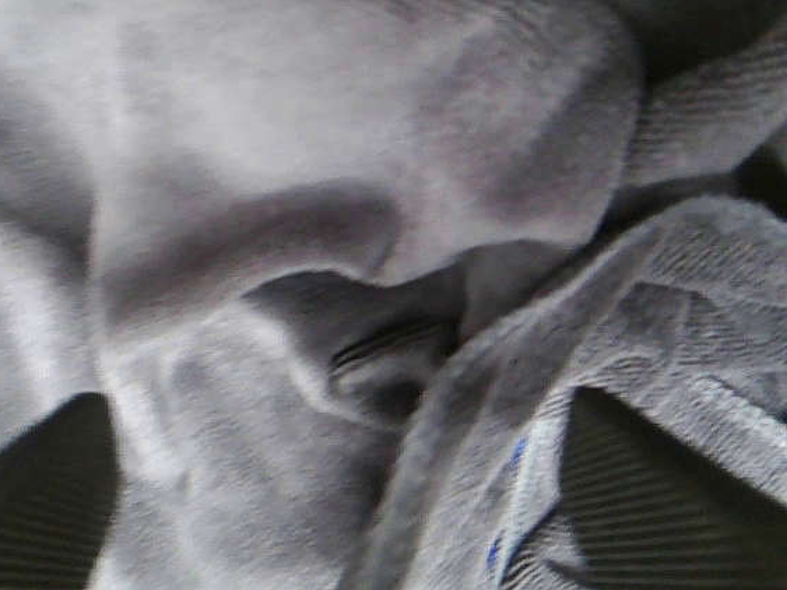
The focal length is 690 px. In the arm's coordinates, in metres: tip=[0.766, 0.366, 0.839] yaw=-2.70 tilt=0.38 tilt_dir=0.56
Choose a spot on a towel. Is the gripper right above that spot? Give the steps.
Towel: pixel (313, 164)
Going straight down, the gripper lands at: (409, 321)
Offset right in the picture ≈ -0.014 m
Offset up in the picture ≈ 0.042 m
Picture right, in the arm's axes = (cos(yaw), sin(yaw)) = (cos(-2.70), sin(-2.70)) = (-0.904, -0.427)
Picture up, in the arm's axes = (-sin(yaw), cos(yaw)) = (0.427, -0.904)
Move = offset right × picture right + offset up × picture up = -0.014 × (-0.904, -0.427) + 0.042 × (0.427, -0.904) = (0.031, -0.032) m
Goal = tip + move = (0.766, 0.366) + (0.031, -0.032) = (0.797, 0.334) m
Length of the move = √(0.031² + (-0.032)²) = 0.045 m
Lined up (within 0.02 m)? 0.045 ≥ 0.02, so no
